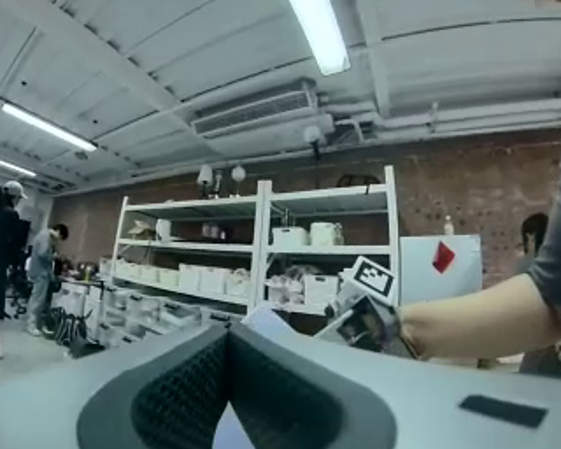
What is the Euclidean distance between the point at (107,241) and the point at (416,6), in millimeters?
4989mm
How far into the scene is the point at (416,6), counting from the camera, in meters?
1.42m
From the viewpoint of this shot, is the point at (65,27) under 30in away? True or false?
false
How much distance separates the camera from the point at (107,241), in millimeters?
3926mm
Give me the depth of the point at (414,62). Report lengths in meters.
1.94m
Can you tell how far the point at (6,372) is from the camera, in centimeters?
138cm
